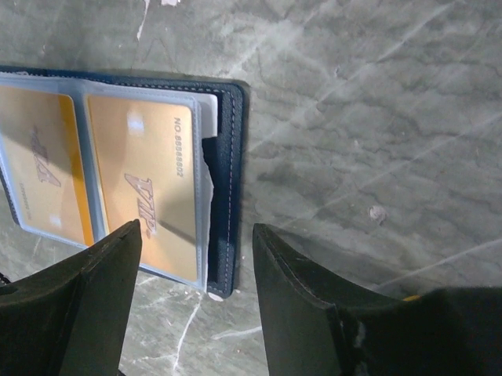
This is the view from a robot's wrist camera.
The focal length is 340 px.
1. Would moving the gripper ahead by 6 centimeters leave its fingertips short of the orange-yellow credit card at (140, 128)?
Nope.
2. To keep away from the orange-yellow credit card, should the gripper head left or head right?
Right.
